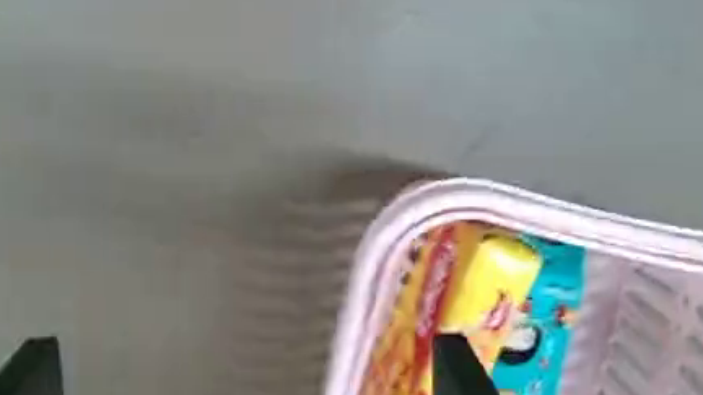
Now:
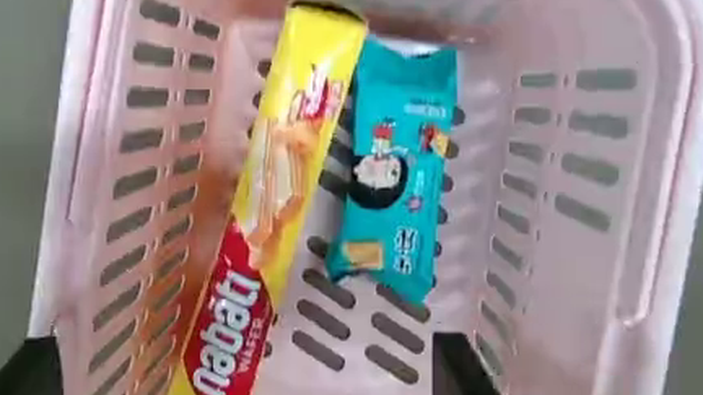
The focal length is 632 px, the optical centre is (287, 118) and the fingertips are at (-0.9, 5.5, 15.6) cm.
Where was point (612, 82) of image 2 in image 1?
out of view
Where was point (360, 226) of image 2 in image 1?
[502, 377]
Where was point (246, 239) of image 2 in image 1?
out of view
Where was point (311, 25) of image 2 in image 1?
[500, 258]
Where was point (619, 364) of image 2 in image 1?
out of view
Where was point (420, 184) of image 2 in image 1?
[550, 348]
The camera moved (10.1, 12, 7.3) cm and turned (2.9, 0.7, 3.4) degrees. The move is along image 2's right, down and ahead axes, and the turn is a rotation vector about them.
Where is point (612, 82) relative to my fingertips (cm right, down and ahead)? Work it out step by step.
Match in image 1: out of view, so can't triangulate
Depth ≈ 22.4 cm
Right of the camera = (x − centre x) × depth ÷ focal length = (612 − 287) × 22.4 ÷ 632 = 11.5 cm
Down from the camera = (y − centre y) × depth ÷ focal length = (82 − 118) × 22.4 ÷ 632 = -1.3 cm
From the fingertips = (right, down, depth) − fingertips = (11.5, -1.3, 22.4) − (-0.9, 5.5, 15.6) = (12.4, -6.8, 6.8) cm
If I closed now, would that point be between the fingertips? no
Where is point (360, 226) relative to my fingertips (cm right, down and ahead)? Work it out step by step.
Match in image 1: (502, 377)
Lens distortion: small
Corrected for the turn = (502, 377) rotated by (-2.9, -0.7, -3.4) degrees = (514, 401)
Parallax in y = 401 − 226 = 175 px
Pixels from centre = 401 − 118 = 283 px
Depth = (focal length × move down − pixels from centre × move ahead) ÷ parallax = (632 × 12 − 283 × 7.3) ÷ 175 = (7584 − 2065.9) ÷ 175 = 5518.1 ÷ 175 = 31.5 cm
Right of the camera = (x − centre x) × depth ÷ focal length = (360 − 287) × 31.5 ÷ 632 = 3.6 cm
Down from the camera = (y − centre y) × depth ÷ focal length = (226 − 118) × 31.5 ÷ 632 = 5.4 cm
From the fingertips = (right, down, depth) − fingertips = (3.6, 5.4, 31.5) − (-0.9, 5.5, 15.6) = (4.5, -0.1, 15.9) cm
If I closed now, would that point be between the fingertips? no
